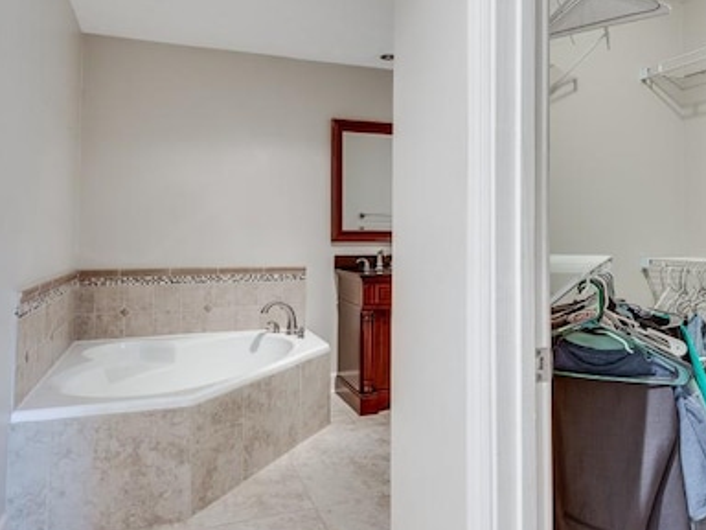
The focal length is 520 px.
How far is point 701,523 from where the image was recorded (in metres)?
1.30

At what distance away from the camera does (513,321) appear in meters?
0.89

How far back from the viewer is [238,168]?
367 centimetres

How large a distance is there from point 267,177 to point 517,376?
309 cm

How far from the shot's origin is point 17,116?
2.00m

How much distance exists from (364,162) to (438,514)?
3152 mm

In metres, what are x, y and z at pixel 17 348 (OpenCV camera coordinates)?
(-1.31, 0.32, 2.10)

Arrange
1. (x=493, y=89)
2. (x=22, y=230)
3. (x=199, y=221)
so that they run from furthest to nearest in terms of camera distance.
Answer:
(x=199, y=221)
(x=22, y=230)
(x=493, y=89)

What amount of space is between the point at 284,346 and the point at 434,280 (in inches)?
94.5

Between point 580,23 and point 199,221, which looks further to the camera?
point 199,221

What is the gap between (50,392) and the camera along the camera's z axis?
231 cm

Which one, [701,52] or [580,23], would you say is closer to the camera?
[580,23]

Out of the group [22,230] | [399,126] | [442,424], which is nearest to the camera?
[442,424]

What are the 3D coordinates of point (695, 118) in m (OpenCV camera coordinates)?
(1.81, -0.77, 2.61)

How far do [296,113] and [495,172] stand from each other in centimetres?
312

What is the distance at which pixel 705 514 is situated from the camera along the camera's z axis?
1.12m

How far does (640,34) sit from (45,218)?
311cm

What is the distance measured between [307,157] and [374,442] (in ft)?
6.71

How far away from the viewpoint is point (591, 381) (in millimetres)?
1128

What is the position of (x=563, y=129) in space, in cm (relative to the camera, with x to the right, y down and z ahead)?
(101, -65, 240)

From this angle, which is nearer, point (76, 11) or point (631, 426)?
point (631, 426)

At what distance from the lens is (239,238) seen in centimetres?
370

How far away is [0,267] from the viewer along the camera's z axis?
1868mm
